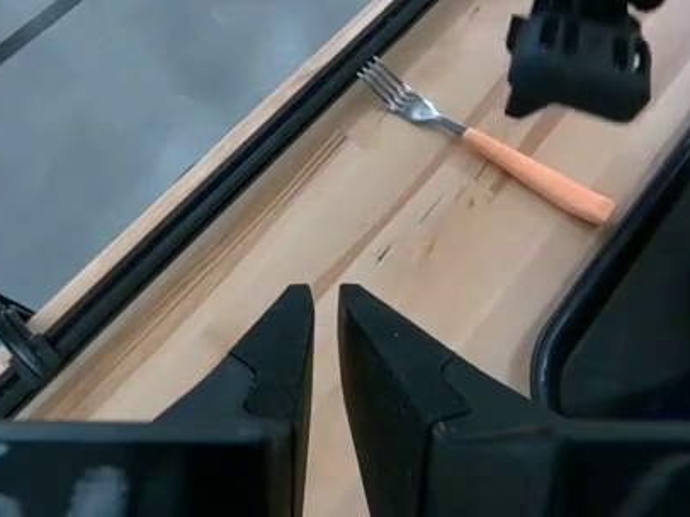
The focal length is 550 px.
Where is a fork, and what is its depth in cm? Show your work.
Pixel: (571, 196)
Opposite edges: (360, 70), (606, 219)
Apparent size = √((606 − 360)² + (219 − 70)²) = 288 px
Actual size ≈ 20.6 cm
Distance from the camera = focal length × actual size / apparent size = 550 × 20.6 / 288 = 39.3 cm
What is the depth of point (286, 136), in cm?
41.6
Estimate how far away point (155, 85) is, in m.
1.557
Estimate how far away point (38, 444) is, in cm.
3.4
